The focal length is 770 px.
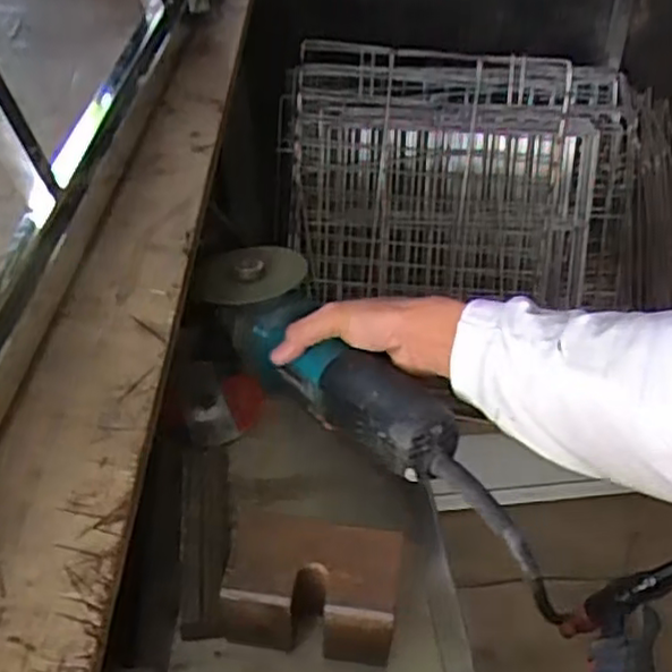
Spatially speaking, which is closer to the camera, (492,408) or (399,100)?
(492,408)

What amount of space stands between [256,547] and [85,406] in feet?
0.48

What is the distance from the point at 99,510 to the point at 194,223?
27.7 centimetres

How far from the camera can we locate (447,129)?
1.40 meters

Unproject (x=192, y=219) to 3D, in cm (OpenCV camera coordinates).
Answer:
(-12.0, -9.7, 65.0)

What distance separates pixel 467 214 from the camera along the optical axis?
138.3cm

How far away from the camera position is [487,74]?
55.66 inches

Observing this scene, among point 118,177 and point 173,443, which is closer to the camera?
point 173,443

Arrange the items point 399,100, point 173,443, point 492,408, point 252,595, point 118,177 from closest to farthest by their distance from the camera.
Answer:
point 252,595 → point 492,408 → point 173,443 → point 118,177 → point 399,100

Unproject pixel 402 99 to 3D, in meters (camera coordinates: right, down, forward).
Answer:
(0.120, -0.423, 1.389)

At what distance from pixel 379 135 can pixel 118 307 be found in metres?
0.86

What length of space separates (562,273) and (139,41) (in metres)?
0.96

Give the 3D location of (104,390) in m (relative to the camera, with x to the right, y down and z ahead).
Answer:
(-0.154, 0.036, 0.517)

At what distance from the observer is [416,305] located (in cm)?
55.4

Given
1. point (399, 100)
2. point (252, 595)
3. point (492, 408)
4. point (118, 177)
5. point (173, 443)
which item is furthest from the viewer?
point (399, 100)

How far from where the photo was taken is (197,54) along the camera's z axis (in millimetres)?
884

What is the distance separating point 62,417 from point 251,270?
0.22 meters

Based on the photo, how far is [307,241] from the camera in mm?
1378

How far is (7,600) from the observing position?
1.350ft

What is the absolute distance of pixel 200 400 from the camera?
2.143ft

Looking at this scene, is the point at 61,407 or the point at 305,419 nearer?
the point at 61,407

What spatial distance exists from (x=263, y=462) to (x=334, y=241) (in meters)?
0.81

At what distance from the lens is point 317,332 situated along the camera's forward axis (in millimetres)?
580
